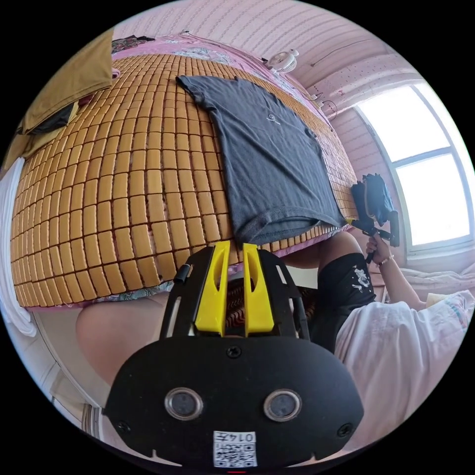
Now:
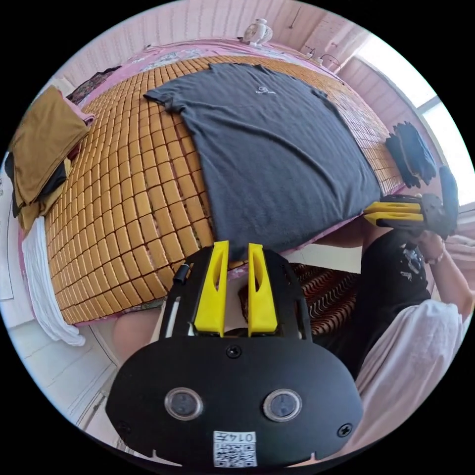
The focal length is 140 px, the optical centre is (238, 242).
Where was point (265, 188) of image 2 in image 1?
[264, 203]
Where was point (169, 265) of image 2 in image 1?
[172, 252]
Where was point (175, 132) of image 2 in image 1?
[199, 128]
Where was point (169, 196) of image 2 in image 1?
[184, 184]
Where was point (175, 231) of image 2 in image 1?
[184, 218]
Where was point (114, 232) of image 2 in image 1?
[110, 202]
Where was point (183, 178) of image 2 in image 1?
[200, 172]
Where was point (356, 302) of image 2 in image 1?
[315, 309]
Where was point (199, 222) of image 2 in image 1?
[208, 216]
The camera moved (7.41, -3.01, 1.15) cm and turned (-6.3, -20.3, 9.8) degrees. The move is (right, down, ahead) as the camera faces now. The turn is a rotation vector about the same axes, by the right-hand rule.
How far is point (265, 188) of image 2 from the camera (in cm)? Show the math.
Match in image 1: (264, 203)
Lens distortion: small
Corrected for the turn = (264, 203) rotated by (6.3, 20.3, -9.8) degrees = (313, 170)
Shift in x = 313 - 265 = 48 px
Pixels from centre = 313 - 238 = 75 px
Depth = (focal length · move right - pixels from centre · move ahead) / shift = (140 · 7.41 - 75 · 1.15) / 48 = (1037.4 - 86.25) / 48 = 951.15 / 48 = 19.8 cm
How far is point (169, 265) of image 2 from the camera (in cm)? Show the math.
Match in image 1: (172, 252)
Lens distortion: too large to triangulate
Depth ≈ 17.7 cm
